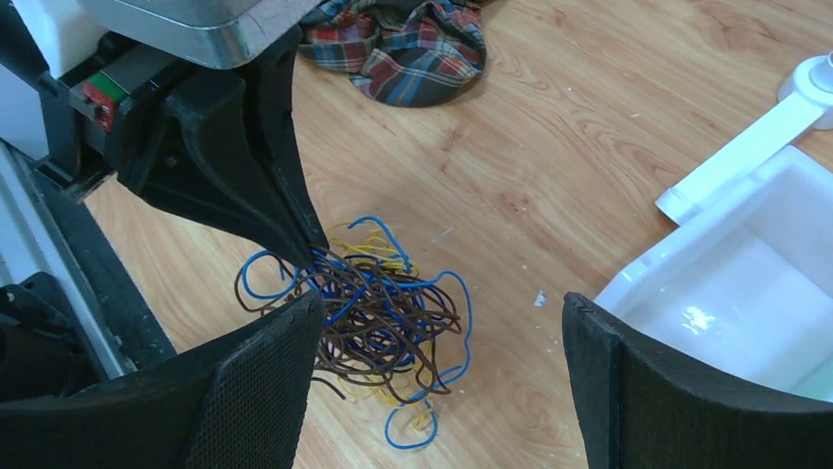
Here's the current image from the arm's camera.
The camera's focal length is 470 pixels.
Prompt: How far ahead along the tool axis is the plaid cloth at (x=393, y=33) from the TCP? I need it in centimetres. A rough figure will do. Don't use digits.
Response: thirty-six centimetres

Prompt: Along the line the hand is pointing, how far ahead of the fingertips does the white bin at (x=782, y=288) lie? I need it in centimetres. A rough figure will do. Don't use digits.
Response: eleven centimetres

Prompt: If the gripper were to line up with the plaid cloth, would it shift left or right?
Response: left

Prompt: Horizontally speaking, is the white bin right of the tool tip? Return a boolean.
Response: true

